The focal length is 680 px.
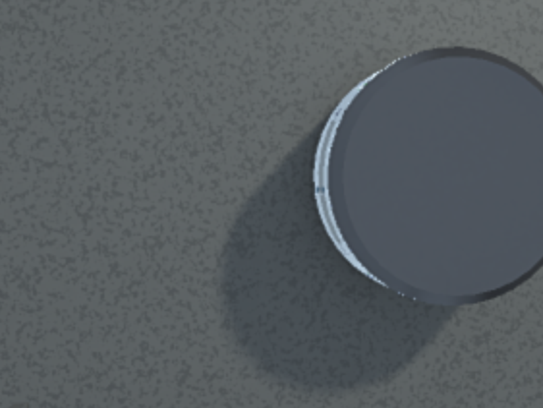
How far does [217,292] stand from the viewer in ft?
0.810

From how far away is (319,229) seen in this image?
0.250m

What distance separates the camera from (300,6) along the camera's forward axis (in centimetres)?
24.6

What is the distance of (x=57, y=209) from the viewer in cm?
24.0

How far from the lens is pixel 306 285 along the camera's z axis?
0.821 ft

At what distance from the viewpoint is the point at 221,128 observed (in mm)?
245

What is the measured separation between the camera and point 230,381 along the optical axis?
0.249 meters

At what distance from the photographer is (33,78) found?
0.778 ft

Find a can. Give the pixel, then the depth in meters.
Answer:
(447, 176), 0.218 meters
